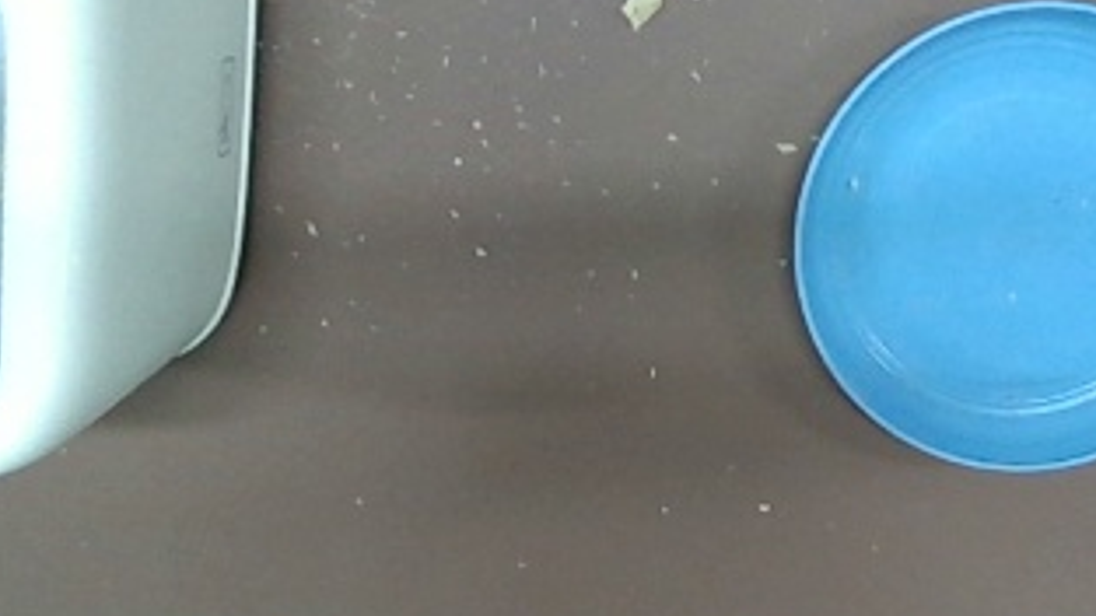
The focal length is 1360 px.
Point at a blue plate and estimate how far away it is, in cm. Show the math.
Position in the image: (1031, 229)
Opposite edges: (1032, 1), (1032, 467)
Size in the image = 467 - 1 = 466 px
True size ~ 19.8 cm
Depth = focal length * true size / size in the image = 1360 * 19.8 / 466 = 57.8 cm
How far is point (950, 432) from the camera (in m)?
0.579
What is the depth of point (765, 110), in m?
0.565
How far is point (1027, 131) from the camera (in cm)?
56.6
